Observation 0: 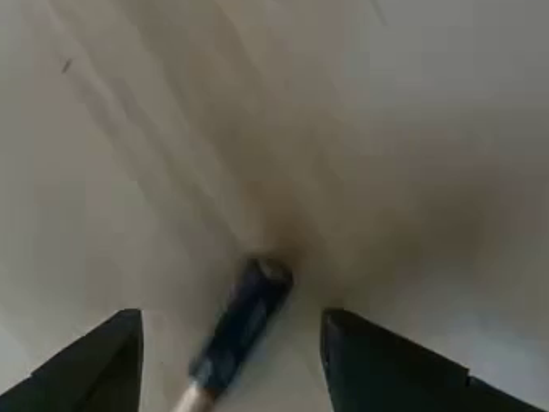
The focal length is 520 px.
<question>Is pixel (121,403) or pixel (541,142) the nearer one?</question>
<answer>Pixel (121,403).</answer>
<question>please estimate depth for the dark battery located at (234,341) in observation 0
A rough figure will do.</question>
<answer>107 mm.</answer>
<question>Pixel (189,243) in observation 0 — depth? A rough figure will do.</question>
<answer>105 mm.</answer>
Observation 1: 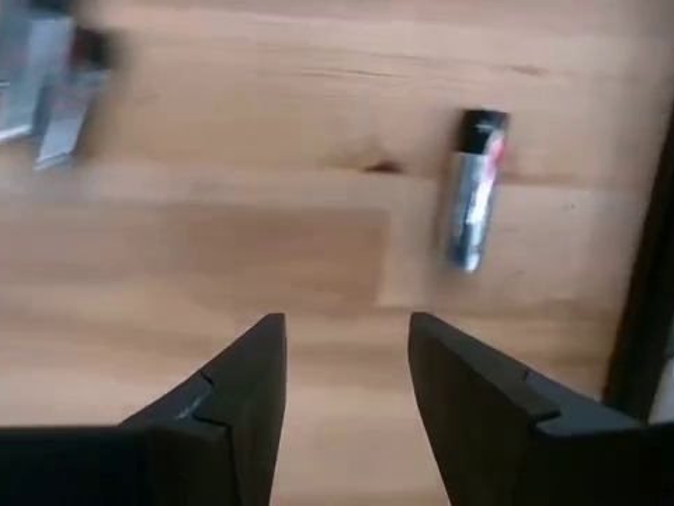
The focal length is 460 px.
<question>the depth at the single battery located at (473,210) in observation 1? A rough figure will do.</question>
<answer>151 mm.</answer>
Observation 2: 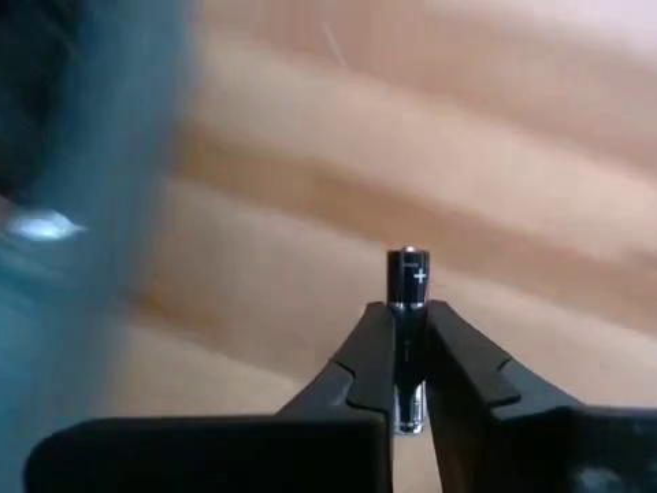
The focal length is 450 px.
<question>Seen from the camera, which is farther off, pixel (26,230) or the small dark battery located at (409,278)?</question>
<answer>Pixel (26,230).</answer>
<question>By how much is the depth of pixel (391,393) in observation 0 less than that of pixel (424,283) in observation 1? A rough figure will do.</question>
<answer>82 mm.</answer>
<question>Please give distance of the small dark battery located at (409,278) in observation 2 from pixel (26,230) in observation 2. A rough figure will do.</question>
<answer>110 mm.</answer>
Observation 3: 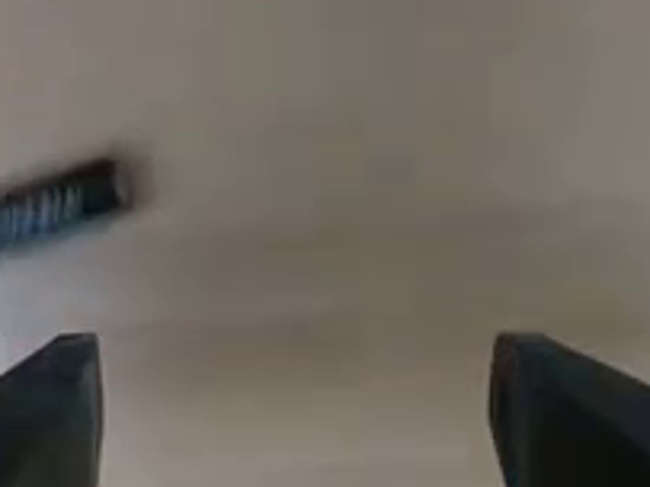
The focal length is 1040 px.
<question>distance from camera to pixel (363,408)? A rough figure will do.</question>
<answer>159 mm.</answer>
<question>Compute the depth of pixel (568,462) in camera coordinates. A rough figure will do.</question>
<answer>92 mm.</answer>
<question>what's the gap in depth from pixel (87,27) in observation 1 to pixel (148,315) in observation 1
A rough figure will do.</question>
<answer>25 mm.</answer>
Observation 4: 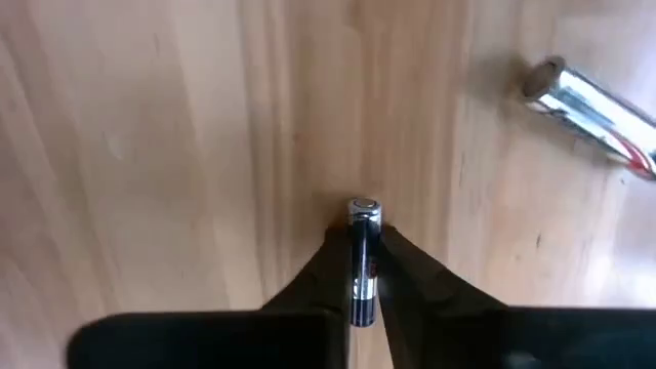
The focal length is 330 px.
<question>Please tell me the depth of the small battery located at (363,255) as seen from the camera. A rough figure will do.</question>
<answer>99 mm.</answer>
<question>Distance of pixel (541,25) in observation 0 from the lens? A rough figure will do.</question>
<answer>95 mm.</answer>
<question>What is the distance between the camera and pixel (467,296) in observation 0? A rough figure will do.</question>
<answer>111 mm.</answer>
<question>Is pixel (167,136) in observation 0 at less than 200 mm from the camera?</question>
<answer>Yes.</answer>
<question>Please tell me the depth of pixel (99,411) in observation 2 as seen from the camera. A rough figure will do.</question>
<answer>133 mm.</answer>
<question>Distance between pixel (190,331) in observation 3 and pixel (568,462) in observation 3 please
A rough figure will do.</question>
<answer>79 mm.</answer>
